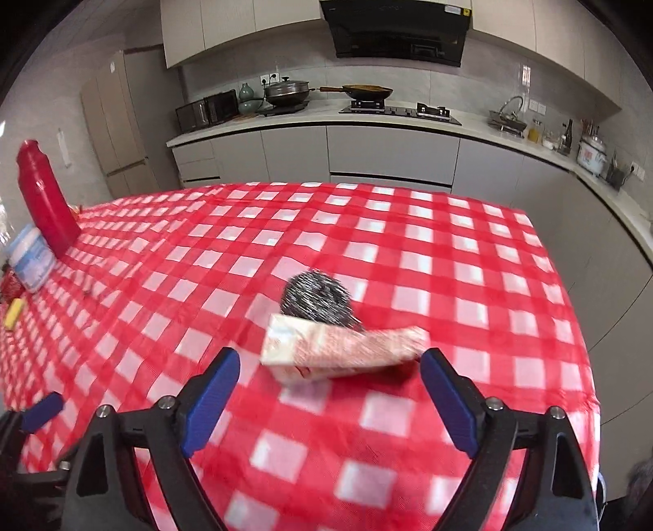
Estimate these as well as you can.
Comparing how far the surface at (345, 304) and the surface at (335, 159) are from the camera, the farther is the surface at (335, 159).
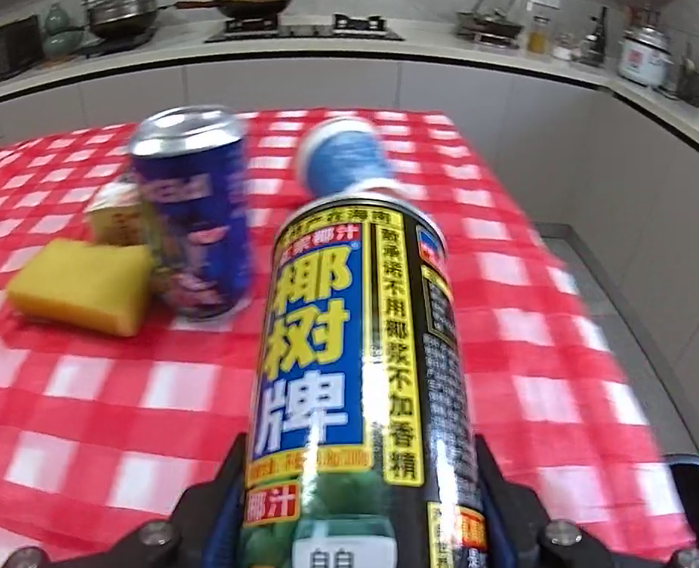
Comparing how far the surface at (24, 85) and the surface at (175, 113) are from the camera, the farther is the surface at (24, 85).
